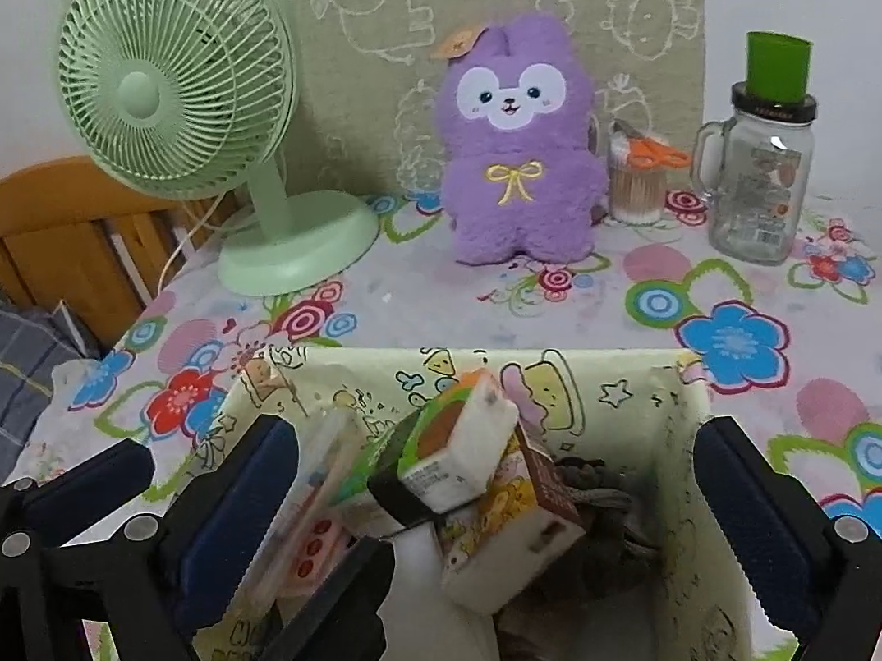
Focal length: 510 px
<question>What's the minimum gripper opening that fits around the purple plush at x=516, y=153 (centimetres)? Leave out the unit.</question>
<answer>12.2</answer>
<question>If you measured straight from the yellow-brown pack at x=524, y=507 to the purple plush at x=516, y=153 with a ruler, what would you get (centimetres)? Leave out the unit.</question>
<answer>29.3</answer>
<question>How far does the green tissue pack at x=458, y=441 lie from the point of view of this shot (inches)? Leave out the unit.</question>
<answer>6.4</answer>
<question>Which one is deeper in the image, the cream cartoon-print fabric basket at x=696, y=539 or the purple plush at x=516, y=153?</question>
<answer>purple plush</answer>
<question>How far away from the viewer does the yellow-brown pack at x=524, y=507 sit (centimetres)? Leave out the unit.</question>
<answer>14.5</answer>
